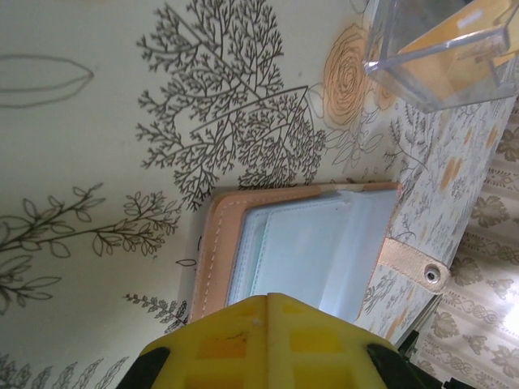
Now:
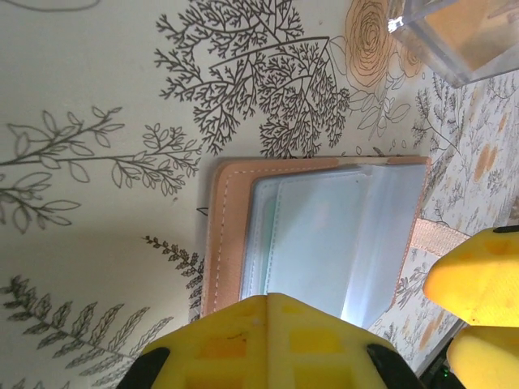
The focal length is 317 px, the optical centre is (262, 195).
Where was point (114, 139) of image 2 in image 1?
[95, 213]
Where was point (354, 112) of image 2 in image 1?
[330, 149]
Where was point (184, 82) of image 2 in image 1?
[165, 150]
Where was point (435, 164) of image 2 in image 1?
[405, 182]
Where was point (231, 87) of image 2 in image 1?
[211, 147]
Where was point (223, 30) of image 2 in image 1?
[204, 96]
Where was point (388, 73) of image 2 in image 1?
[364, 109]
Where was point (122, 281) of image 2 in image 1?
[102, 338]
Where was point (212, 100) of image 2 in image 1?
[193, 161]
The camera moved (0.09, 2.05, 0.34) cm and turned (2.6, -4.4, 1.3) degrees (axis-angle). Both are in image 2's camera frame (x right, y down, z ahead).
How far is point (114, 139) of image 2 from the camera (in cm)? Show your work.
Match in image 1: (95, 213)
Lens distortion: small
Corrected for the turn = (95, 213) rotated by (-2.6, 4.4, -1.3) degrees = (125, 230)
Parallax in y = 230 - 139 = 91 px
Pixels from centre = 230 - 195 = 35 px
Depth = (focal length * move down - pixels from centre * move ahead) / parallax = (317 * 2.05 - 35 * 0.34) / 91 = (649.85 - 11.9) / 91 = 637.95 / 91 = 7.0 cm
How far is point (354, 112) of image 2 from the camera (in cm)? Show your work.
Match in image 1: (330, 149)
Lens distortion: small
Corrected for the turn = (330, 149) rotated by (-2.6, 4.4, -1.3) degrees = (355, 161)
Parallax in y = 161 - 112 = 49 px
Pixels from centre = 161 - 195 = -34 px
Depth = (focal length * move down - pixels from centre * move ahead) / parallax = (317 * 2.05 - (-34) * 0.34) / 49 = (649.85 - (-11.56)) / 49 = 661.41 / 49 = 13.5 cm
